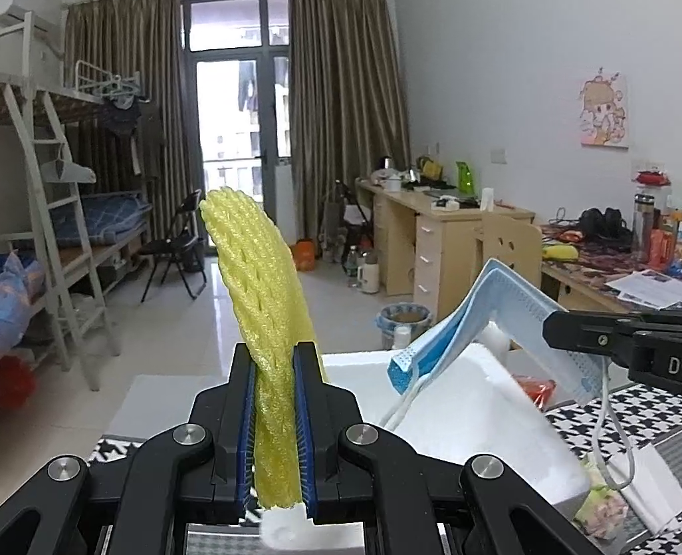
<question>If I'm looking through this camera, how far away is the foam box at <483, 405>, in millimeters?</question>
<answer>279 mm.</answer>
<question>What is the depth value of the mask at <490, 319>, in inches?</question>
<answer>8.9 in.</answer>
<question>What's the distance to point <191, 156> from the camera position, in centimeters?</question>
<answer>360.4 cm.</answer>
